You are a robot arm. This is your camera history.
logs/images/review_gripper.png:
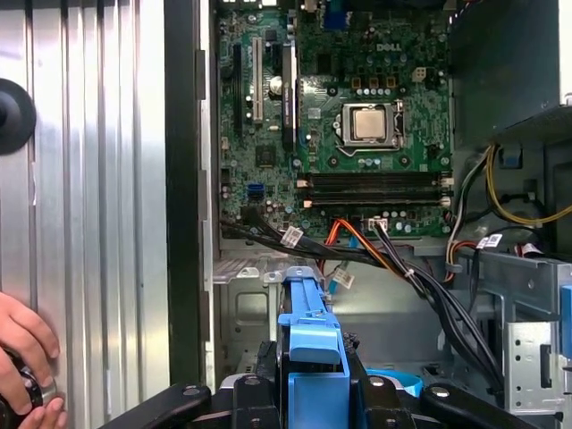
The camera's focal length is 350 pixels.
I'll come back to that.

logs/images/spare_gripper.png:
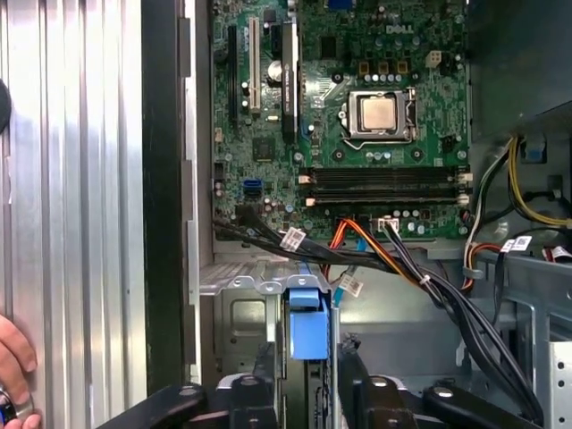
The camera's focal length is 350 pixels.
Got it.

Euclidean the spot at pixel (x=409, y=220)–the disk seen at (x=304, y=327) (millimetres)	185
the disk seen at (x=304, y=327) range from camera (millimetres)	197
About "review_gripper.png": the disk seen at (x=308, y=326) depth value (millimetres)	133
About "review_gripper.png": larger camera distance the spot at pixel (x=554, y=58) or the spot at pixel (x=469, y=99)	spot at pixel (x=469, y=99)
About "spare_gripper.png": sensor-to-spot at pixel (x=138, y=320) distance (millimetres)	353
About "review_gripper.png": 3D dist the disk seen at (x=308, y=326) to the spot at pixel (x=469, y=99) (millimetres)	320
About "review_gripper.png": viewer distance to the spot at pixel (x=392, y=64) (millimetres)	372
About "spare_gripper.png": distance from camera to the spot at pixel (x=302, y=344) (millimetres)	196
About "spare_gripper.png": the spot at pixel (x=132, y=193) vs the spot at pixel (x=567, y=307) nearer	spot at pixel (x=567, y=307)
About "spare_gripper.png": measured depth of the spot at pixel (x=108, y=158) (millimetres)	354
